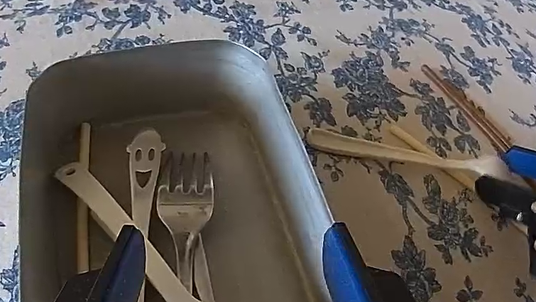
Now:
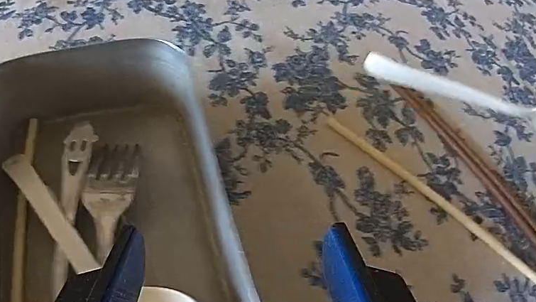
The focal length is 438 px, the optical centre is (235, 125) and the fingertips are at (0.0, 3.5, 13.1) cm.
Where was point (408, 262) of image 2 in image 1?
[476, 268]
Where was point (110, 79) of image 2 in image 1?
[174, 83]
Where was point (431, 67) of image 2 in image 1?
[477, 74]
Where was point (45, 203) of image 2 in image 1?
[115, 218]
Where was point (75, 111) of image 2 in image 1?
[132, 116]
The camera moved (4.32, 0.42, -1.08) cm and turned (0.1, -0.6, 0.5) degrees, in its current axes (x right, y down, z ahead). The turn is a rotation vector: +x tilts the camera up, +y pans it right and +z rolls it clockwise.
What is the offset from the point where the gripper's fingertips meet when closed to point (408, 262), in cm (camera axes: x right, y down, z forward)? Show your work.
Match in image 1: (476, 268)
Lens distortion: too large to triangulate
Depth ≈ 21.5 cm
Right of the camera ≈ 9.4 cm
Down from the camera ≈ 7.4 cm
From the fingertips = (right, down, depth) − fingertips = (9.4, 7.4, 21.5) − (0.0, 3.5, 13.1) = (9.4, 3.9, 8.4) cm
Between the fingers? no
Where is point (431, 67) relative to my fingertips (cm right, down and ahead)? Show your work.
Match in image 1: (477, 74)
Lens distortion: too large to triangulate
Depth ≈ 32.5 cm
Right of the camera ≈ 15.8 cm
Down from the camera ≈ -4.7 cm
From the fingertips = (right, down, depth) − fingertips = (15.8, -4.7, 32.5) − (0.0, 3.5, 13.1) = (15.8, -8.2, 19.4) cm
Between the fingers? no
